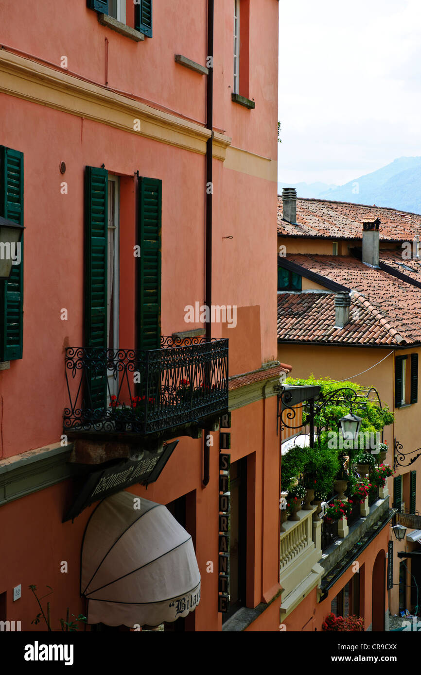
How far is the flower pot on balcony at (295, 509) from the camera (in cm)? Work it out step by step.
Edges: (295, 497), (293, 520)
True size ≈ 43.4 cm
Size in the image = √((295 - 293)² + (520 - 497)²) = 23 px
Focal length ≈ 800 px
Distance = focal length × true size / size in the image = 800 × 43.4 / 23 = 1509.6 cm
